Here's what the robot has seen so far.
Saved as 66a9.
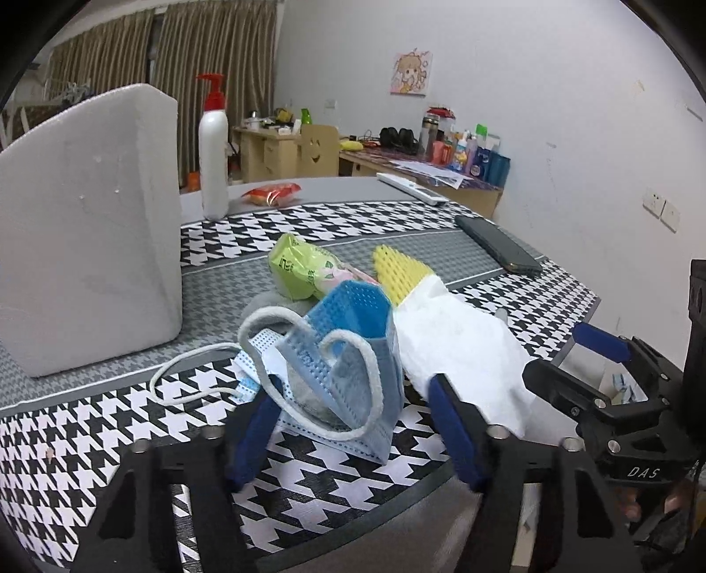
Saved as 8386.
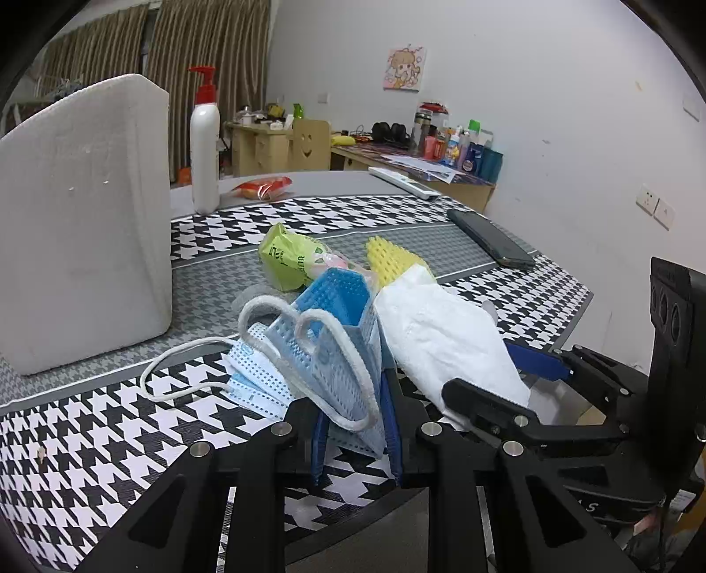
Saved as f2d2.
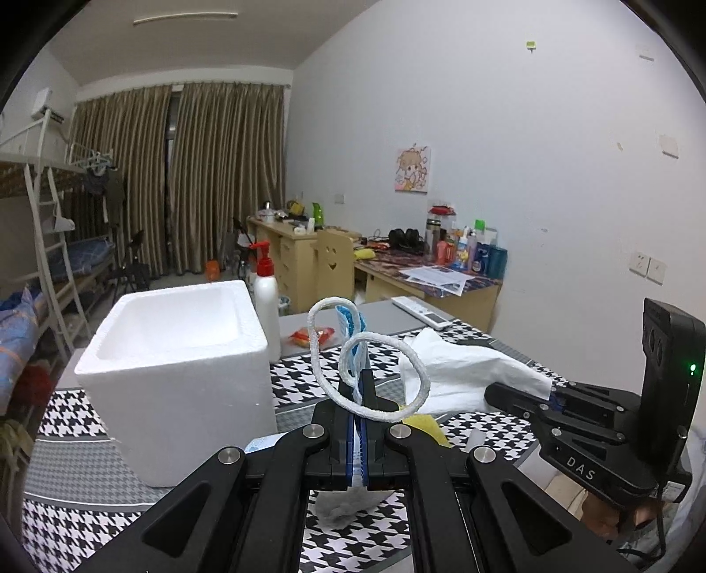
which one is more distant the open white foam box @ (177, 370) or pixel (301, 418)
pixel (301, 418)

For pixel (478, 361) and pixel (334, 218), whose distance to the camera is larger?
pixel (334, 218)

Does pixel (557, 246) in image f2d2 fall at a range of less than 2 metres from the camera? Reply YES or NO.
YES

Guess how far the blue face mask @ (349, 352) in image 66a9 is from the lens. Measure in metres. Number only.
0.074

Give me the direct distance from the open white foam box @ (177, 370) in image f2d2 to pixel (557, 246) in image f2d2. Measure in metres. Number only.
1.299

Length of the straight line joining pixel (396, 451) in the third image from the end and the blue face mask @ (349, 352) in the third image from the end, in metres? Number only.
0.085

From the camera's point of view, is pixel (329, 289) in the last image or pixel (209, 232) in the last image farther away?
pixel (209, 232) in the last image

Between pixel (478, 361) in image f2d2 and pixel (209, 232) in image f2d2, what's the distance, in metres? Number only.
3.890

